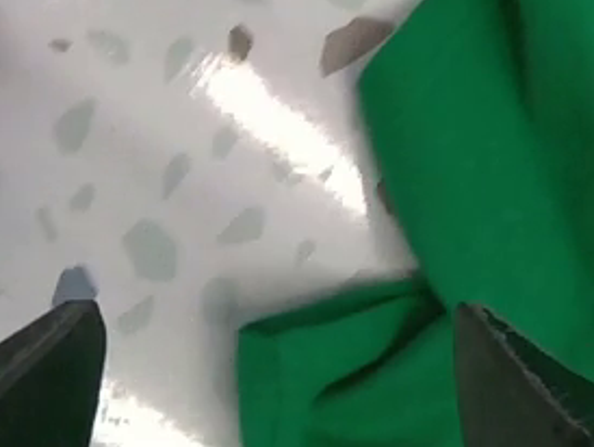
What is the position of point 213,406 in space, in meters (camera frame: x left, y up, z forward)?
(0.026, -0.058, 0.273)

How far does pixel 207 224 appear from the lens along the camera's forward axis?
26.2 cm

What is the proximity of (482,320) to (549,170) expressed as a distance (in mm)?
167

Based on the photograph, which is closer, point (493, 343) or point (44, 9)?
point (493, 343)

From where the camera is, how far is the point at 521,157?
0.923ft

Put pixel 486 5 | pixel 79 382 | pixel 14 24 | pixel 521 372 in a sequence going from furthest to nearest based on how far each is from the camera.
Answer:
pixel 486 5, pixel 14 24, pixel 79 382, pixel 521 372

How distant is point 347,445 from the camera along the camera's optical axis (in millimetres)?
285

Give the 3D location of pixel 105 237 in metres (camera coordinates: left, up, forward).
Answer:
(0.057, -0.004, 0.256)

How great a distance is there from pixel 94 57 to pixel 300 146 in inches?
2.66

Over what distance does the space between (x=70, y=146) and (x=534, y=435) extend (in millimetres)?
186

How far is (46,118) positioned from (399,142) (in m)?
0.109

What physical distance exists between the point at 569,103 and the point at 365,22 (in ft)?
0.238

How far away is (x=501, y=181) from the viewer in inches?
11.06

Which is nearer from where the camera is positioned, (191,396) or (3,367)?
(3,367)

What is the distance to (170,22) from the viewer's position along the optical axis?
249 mm

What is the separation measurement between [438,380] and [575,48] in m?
0.119

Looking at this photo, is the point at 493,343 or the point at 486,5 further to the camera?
the point at 486,5

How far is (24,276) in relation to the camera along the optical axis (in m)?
0.253

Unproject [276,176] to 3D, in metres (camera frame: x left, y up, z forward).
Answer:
(0.006, 0.015, 0.265)

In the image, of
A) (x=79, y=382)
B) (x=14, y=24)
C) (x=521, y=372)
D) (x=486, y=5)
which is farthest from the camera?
(x=486, y=5)

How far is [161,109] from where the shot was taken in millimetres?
253

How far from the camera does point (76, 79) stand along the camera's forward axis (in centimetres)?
24.6

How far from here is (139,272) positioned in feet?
0.853
